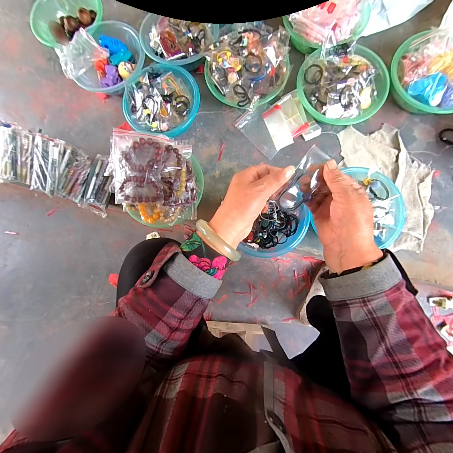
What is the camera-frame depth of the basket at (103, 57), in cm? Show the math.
Opposite edges: (57, 55), (145, 55)
Real size parallel to the image plane ~ 27.8 cm
Size in the image = 145 - 57 = 88 px
Focal length ~ 190 px
Depth = focal length * real size / size in the image = 190 * 27.8 / 88 = 60.0 cm
